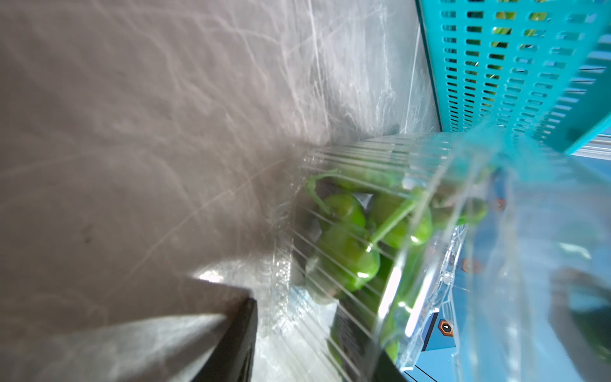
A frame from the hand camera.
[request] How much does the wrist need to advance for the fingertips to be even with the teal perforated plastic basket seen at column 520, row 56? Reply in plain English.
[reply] In the gripper's forward direction, the gap from the tips to the teal perforated plastic basket seen at column 520, row 56 measures 3.2 in.
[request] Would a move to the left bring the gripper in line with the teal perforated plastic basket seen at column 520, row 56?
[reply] No.
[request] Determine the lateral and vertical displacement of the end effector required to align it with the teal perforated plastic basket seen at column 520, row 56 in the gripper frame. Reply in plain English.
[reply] Aligning the claw with the teal perforated plastic basket seen at column 520, row 56 in the end effector's frame takes 5.1 in right and 3.8 in up.
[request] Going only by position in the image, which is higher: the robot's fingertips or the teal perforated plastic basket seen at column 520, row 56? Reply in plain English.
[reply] The teal perforated plastic basket seen at column 520, row 56 is higher in the image.
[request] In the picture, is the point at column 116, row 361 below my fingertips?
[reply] Yes.
